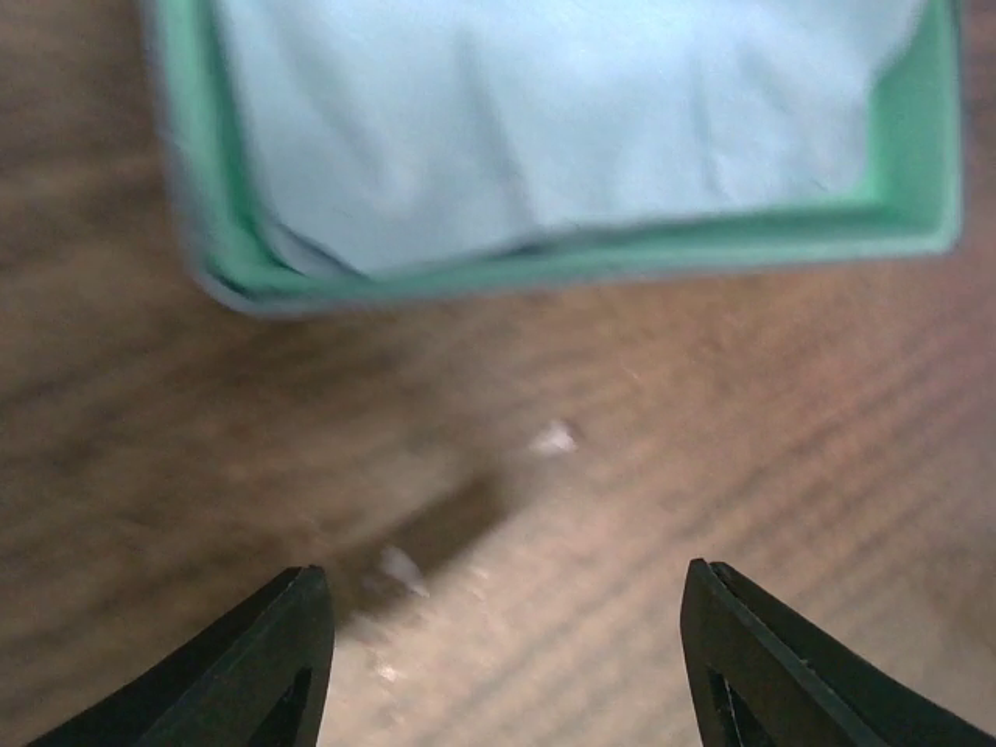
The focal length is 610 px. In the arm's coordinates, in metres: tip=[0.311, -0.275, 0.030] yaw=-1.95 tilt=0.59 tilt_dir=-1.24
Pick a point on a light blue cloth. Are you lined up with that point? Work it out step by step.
Light blue cloth: pixel (420, 133)
Spot straight below the gripper: (461, 562)
Offset right in the picture ≈ -0.007 m
Offset up in the picture ≈ 0.075 m
Picture right, in the arm's axes = (cos(yaw), sin(yaw)) = (cos(-1.95), sin(-1.95)) = (-0.370, -0.929)
Picture up, in the arm's axes = (-sin(yaw), cos(yaw)) = (0.929, -0.370)
Move = offset right × picture right + offset up × picture up = -0.007 × (-0.370, -0.929) + 0.075 × (0.929, -0.370) = (0.072, -0.021) m
Target = tip + move = (0.311, -0.275) + (0.072, -0.021) = (0.383, -0.296) m
Distance to move = √(0.072² + (-0.021)²) = 0.075 m
Lined up (within 0.02 m)? 0.075 ≥ 0.02, so no
